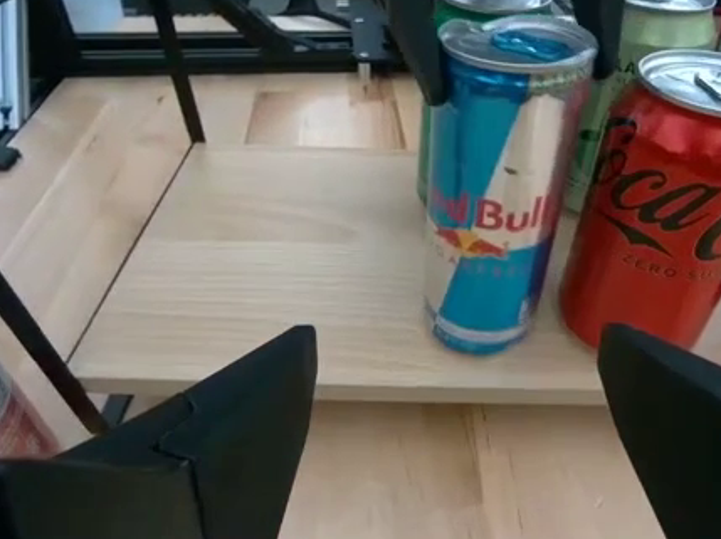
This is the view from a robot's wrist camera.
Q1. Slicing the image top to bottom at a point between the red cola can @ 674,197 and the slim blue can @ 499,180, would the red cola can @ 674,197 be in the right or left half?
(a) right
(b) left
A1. a

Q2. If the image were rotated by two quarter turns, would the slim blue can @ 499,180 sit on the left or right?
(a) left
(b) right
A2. a

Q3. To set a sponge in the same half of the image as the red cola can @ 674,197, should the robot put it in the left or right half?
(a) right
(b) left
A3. a

